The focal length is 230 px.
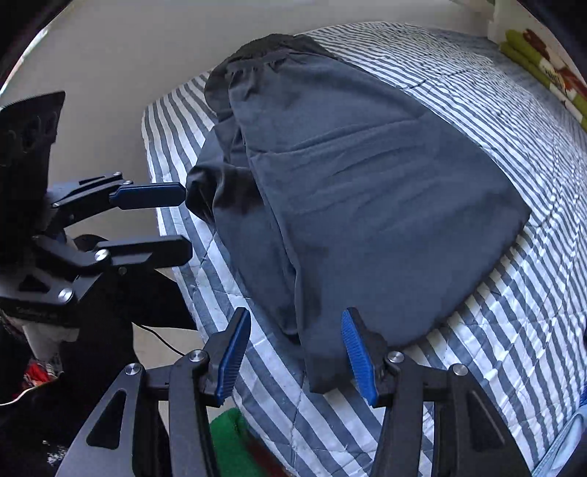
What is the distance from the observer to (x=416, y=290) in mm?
139

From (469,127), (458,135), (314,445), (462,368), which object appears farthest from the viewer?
(469,127)

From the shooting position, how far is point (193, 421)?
45 mm

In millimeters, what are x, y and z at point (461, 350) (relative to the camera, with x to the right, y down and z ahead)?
(124, 71, 126)

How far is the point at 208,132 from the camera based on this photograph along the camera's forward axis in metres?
0.259

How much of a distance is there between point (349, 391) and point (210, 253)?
0.511ft

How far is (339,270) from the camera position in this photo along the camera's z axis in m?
0.152

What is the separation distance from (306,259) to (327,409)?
0.107 meters

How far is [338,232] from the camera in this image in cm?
15.9

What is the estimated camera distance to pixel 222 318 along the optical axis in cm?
16.2

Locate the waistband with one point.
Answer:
(265,57)

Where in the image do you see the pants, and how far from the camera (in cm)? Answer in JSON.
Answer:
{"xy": [349, 183], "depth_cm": 17.0}

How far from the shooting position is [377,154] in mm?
178

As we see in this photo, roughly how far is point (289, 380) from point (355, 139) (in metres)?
0.208

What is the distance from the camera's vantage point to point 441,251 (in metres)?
0.144

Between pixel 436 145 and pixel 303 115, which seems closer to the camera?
pixel 436 145

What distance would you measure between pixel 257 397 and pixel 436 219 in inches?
7.41

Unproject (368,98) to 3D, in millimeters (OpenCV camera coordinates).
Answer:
(84, -181, 207)

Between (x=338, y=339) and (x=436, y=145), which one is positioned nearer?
(x=338, y=339)
